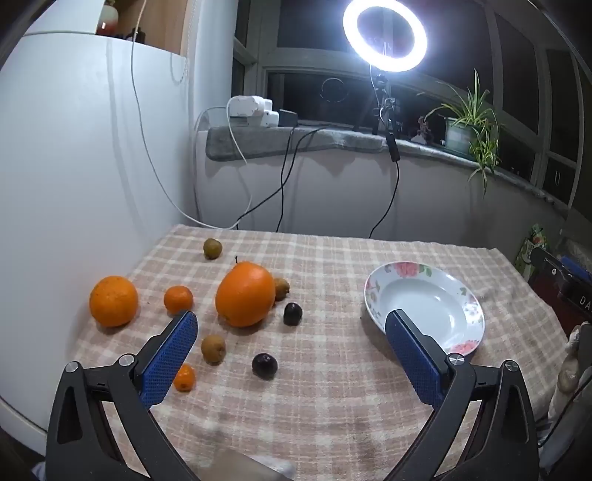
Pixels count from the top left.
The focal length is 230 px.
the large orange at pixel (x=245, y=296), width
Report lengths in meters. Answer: 0.070 meters
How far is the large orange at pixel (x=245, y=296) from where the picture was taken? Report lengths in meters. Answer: 0.227 meters
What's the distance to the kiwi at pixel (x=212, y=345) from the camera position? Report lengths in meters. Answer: 0.197 meters
